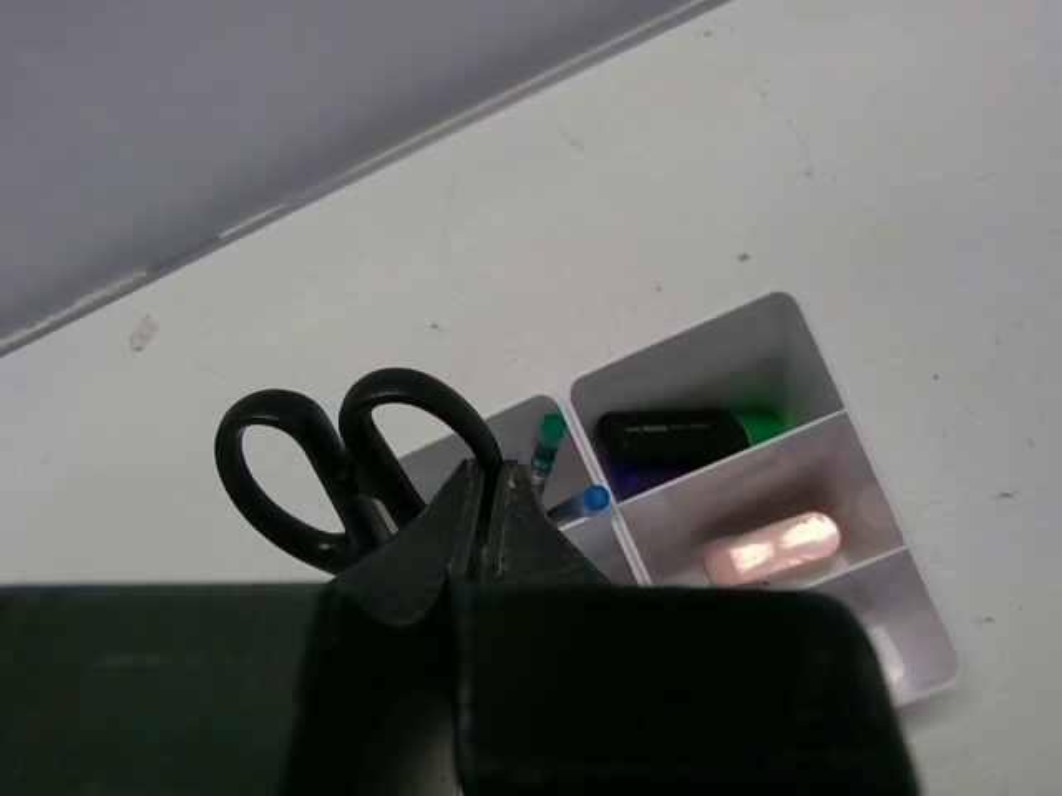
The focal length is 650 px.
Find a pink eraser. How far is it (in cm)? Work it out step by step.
Pixel: (772, 551)
Edges: (705, 573), (838, 531)
Apparent size = √((838 − 705)² + (573 − 531)²) = 139 px
Physical size ≈ 6.2 cm
Distance = focal length × physical size ÷ apparent size = 650 × 6.2 ÷ 139 = 29.0 cm
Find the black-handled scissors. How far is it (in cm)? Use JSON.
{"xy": [359, 471], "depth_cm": 14.8}
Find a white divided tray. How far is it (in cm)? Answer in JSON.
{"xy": [754, 357], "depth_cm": 27.7}
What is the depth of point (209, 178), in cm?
53.1
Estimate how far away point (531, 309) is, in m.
0.434
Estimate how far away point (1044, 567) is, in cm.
29.8
